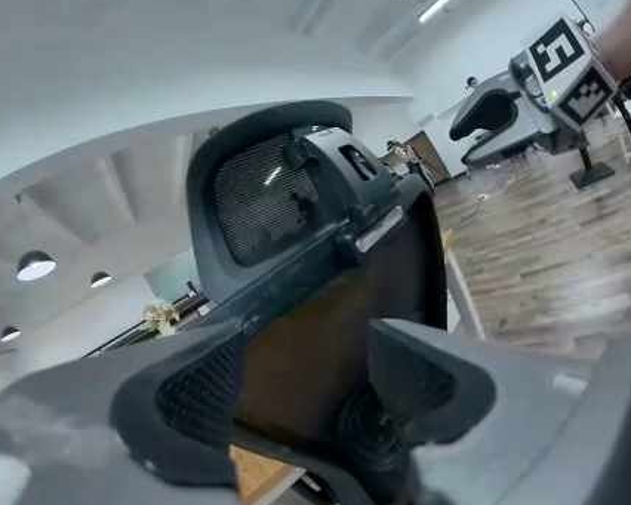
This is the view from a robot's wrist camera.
closer: the point at (365, 211) or the point at (381, 218) = the point at (365, 211)
camera depth of the point at (341, 163) = 20 cm
camera range to the point at (319, 122) = 25 cm
the point at (259, 388) observed depth = 22 cm
measured depth of the point at (356, 222) = 21 cm
